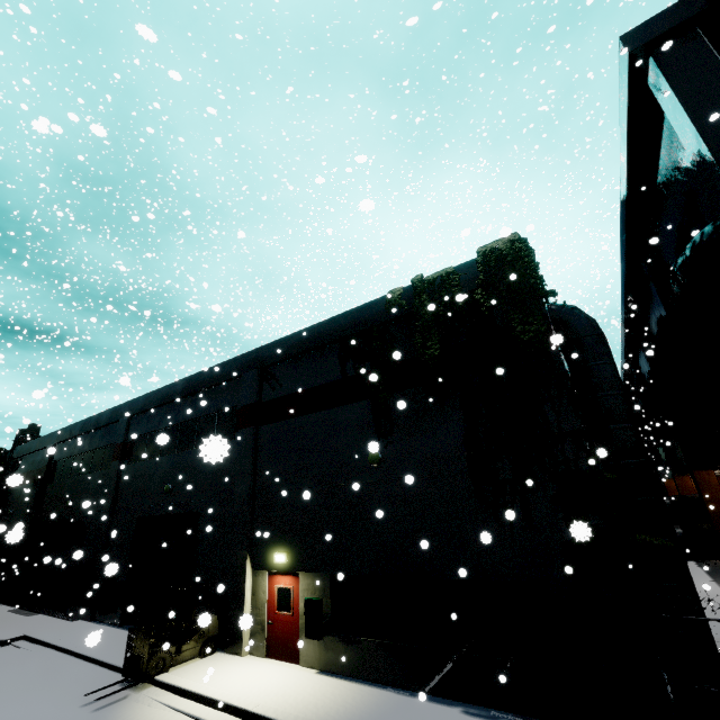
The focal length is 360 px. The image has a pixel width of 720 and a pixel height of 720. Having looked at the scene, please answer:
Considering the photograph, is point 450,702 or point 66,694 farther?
point 66,694

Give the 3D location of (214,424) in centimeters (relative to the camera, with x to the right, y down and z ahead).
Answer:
(-666, 296, 1645)

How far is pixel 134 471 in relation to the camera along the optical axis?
19062mm

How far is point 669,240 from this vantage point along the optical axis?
1439 centimetres

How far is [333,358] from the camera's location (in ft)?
43.5

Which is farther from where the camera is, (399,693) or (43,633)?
(43,633)

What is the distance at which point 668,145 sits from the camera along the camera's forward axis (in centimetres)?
1173

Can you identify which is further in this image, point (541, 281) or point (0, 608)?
point (0, 608)

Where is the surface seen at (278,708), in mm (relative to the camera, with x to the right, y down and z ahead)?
(-1896, 8093, 8367)

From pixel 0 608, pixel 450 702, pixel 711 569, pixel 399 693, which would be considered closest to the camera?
pixel 450 702

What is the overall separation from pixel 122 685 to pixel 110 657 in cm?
226

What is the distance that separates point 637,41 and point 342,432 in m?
13.7

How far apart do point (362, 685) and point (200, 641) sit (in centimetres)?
593

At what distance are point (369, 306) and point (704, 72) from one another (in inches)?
406

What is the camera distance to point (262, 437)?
14219 mm

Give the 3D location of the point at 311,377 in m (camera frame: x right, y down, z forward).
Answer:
(-1.85, 0.66, 13.63)

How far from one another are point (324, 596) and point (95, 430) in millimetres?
20652

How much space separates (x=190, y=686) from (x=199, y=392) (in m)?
11.3

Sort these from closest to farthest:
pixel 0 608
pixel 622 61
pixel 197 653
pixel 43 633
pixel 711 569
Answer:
pixel 622 61, pixel 197 653, pixel 43 633, pixel 711 569, pixel 0 608

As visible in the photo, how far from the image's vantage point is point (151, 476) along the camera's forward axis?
18.0 m

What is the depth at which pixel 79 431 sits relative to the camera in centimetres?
2425

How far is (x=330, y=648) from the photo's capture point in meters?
10.2

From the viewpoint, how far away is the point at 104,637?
1458 centimetres
